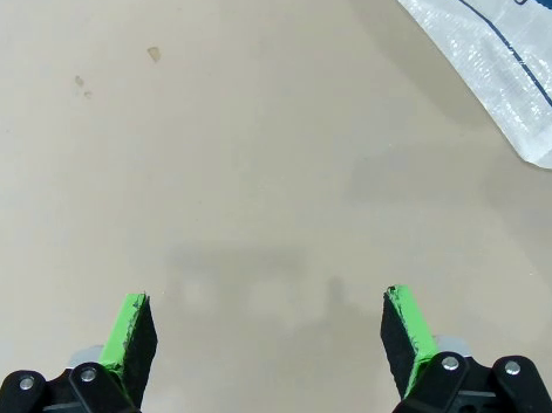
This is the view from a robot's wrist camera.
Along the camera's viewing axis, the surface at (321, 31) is 25.3 cm out.
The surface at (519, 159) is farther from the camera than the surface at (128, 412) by 15.4 cm.
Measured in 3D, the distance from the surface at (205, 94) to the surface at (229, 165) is 4.9 cm.
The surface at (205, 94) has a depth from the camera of 25.7 cm.
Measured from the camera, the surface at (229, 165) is 25.2 cm away.
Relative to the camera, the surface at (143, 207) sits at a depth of 25.6 cm.
